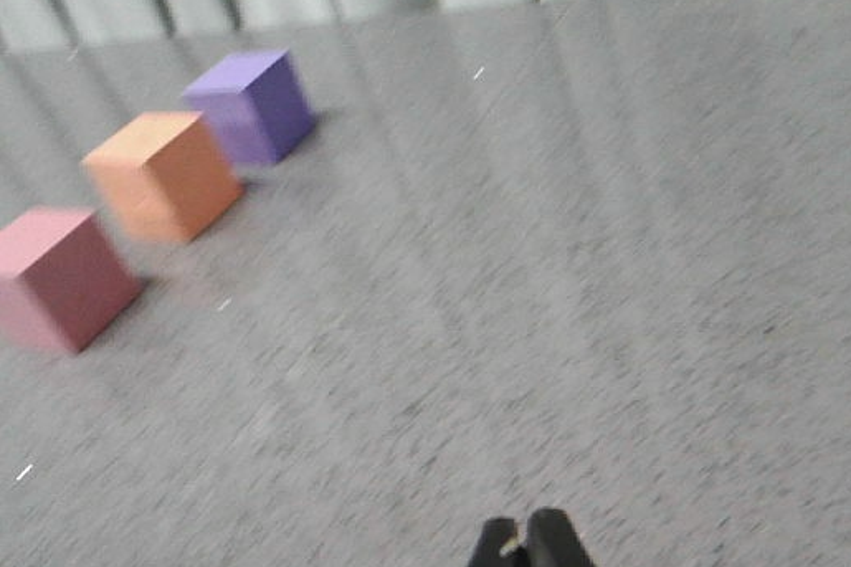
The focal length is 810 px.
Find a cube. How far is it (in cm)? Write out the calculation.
Location: (161, 171)
Endpoints: (131, 123), (200, 231)
Apparent size = sqrt((200 - 131)^2 + (231 - 123)^2) = 128 px
Real size: about 8.8 cm
Depth = focal length * real size / apparent size = 810 * 8.8 / 128 = 55.7 cm
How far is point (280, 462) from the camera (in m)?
0.379
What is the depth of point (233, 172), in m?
0.623
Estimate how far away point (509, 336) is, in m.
0.407
